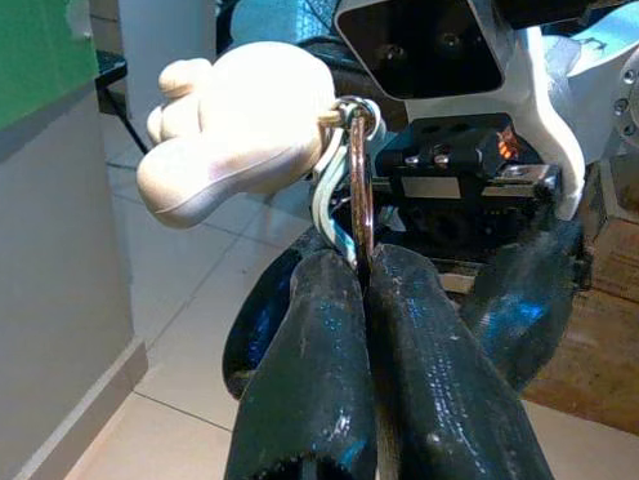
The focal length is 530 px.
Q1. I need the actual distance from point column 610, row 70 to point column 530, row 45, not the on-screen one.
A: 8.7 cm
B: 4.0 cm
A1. A

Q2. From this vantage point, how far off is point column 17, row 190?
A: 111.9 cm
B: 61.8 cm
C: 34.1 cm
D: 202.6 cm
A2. B

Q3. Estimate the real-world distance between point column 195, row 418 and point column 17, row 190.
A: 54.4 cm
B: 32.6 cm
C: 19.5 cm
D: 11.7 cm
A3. A

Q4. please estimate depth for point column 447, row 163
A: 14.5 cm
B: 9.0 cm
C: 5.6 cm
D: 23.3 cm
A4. A

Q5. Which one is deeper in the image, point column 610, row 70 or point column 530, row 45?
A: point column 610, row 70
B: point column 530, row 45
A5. A

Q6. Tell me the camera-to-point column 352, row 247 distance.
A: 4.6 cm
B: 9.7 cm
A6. B

